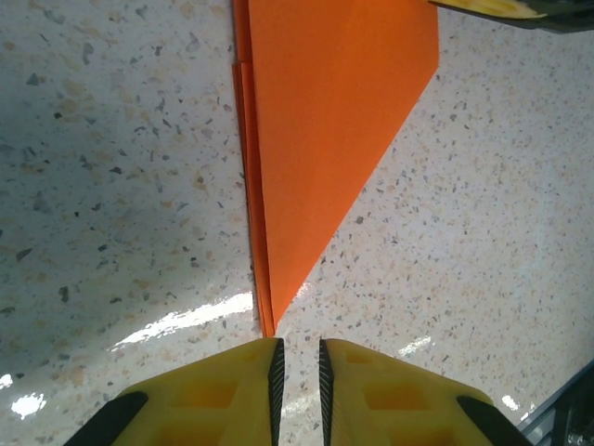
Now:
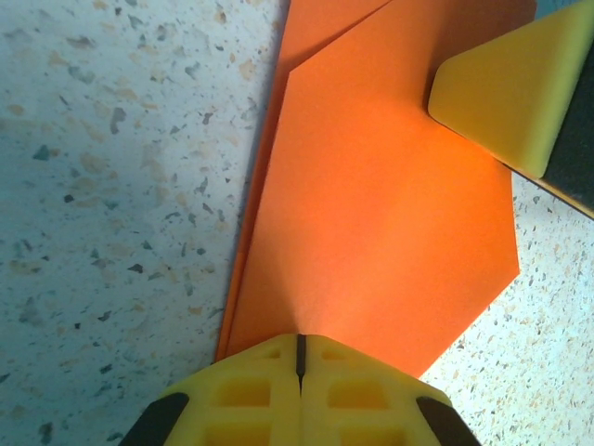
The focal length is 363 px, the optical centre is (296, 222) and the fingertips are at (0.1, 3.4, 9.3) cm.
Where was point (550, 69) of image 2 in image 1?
out of view
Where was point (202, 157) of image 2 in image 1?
[158, 82]
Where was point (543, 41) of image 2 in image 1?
out of view
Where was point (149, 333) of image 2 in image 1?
[132, 221]
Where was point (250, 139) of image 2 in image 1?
[195, 67]
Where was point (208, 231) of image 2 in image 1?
[169, 142]
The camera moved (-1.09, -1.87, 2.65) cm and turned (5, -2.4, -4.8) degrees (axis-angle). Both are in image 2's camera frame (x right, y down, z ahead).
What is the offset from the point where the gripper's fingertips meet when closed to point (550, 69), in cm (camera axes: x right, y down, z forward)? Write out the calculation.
Same point in image 1: out of view, so can't triangulate
Depth ≈ 7.3 cm
Right of the camera = (x − centre x) × depth / focal length = (550 − 296) × 7.3 / 363 = 5.1 cm
Down from the camera = (y − centre y) × depth / focal length = (69 − 222) × 7.3 / 363 = -3.1 cm
From the fingertips = (right, down, depth) − fingertips = (5.1, -3.1, 7.3) − (0.1, 3.4, 9.3) = (5.0, -6.5, -2.0) cm
If I closed now, would that point be between the fingertips? no
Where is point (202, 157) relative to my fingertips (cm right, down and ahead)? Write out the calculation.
Same point in image 1: (158, 82)
Lens distortion: small
Corrected for the turn = (158, 82) rotated by (-5, 2.4, 4.8) degrees = (189, 109)
Shift in y = 109 − 157 = -48 px
Pixels from centre = 109 − 222 = -113 px
Depth = (focal length × move down − pixels from centre × move ahead) / shift = (363 × (-1.87) − (-113) × 2.65) / (-48) = (-678.81 − (-299.45)) / (-48) = -379.36 / (-48) = 7.9 cm
Right of the camera = (x − centre x) × depth / focal length = (202 − 296) × 7.9 / 363 = -2.0 cm
Down from the camera = (y − centre y) × depth / focal length = (157 − 222) × 7.9 / 363 = -1.4 cm
From the fingertips = (right, down, depth) − fingertips = (-2.0, -1.4, 7.9) − (0.1, 3.4, 9.3) = (-2.1, -4.8, -1.4) cm
If I closed now, would that point be between the fingertips? no
